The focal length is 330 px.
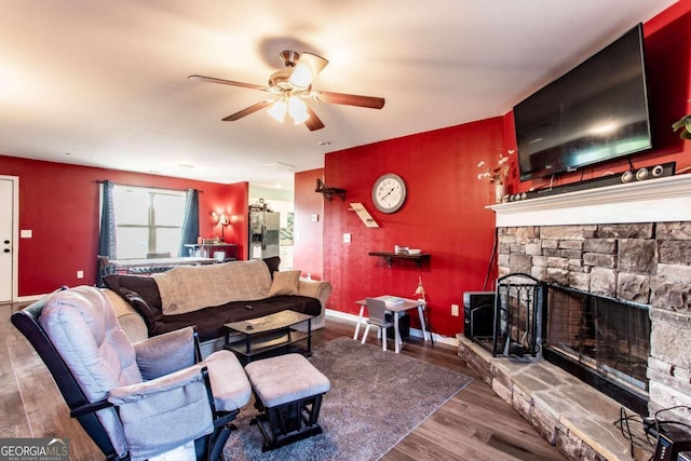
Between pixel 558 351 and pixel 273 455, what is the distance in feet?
7.13

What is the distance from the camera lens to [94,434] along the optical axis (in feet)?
4.50

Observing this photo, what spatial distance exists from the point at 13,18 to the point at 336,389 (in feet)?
10.4

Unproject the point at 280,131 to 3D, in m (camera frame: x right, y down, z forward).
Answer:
(-0.79, -1.20, 3.93)

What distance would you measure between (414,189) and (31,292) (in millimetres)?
6575

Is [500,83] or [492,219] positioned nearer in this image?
[500,83]

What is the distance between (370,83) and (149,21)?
1.54 m

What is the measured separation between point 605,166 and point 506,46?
102cm

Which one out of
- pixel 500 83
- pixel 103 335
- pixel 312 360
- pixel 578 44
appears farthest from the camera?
pixel 312 360

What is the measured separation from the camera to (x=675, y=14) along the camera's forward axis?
1.78 meters

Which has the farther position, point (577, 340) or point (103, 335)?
point (577, 340)

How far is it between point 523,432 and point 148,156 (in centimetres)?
586

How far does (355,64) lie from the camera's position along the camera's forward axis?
2.35 metres

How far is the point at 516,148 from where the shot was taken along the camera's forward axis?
3027mm

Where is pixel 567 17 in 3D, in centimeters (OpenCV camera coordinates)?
(125, -120, 184)

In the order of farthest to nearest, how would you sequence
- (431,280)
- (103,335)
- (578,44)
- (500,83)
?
(431,280), (500,83), (578,44), (103,335)

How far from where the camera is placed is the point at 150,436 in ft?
4.66

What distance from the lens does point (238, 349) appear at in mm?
2889

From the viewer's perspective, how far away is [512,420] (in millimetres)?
2148

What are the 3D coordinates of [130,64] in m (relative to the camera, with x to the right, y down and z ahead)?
(-1.57, -1.21, 2.37)

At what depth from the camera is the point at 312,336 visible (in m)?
3.84

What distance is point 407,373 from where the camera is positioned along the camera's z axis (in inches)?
113

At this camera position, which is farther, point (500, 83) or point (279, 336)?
point (279, 336)
